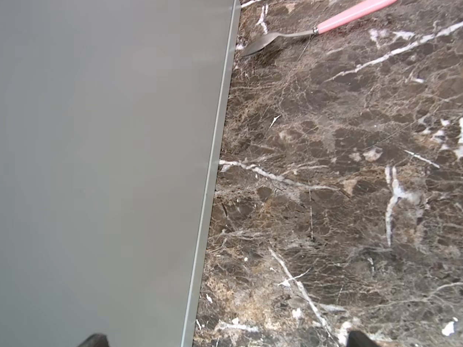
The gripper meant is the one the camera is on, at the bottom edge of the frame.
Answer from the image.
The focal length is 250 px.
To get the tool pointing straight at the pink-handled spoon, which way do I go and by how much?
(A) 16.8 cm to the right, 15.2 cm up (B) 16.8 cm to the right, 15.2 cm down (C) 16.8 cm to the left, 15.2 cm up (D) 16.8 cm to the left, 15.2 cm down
(A)
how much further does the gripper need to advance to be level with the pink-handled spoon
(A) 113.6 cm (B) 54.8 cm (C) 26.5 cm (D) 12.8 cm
(C)
